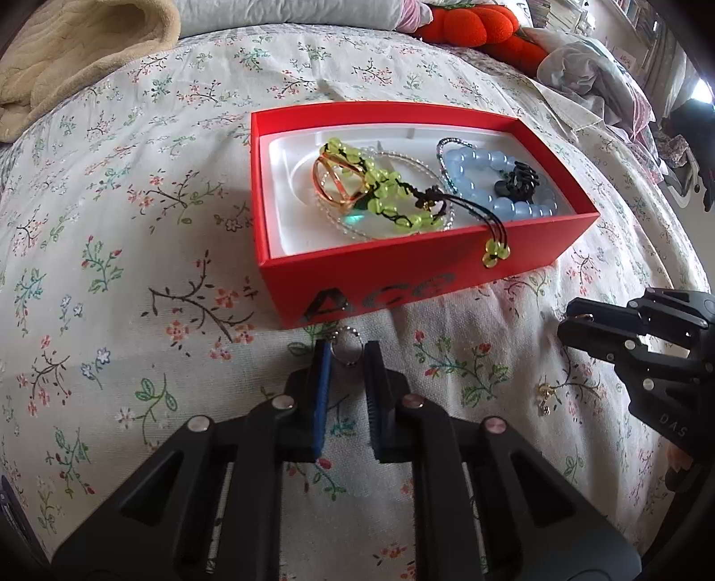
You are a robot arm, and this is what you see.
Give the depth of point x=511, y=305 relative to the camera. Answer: About 0.129 meters.
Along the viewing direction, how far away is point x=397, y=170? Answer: Depth: 0.128 meters.
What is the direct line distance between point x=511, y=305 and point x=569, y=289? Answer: Looks like 0.073 meters.
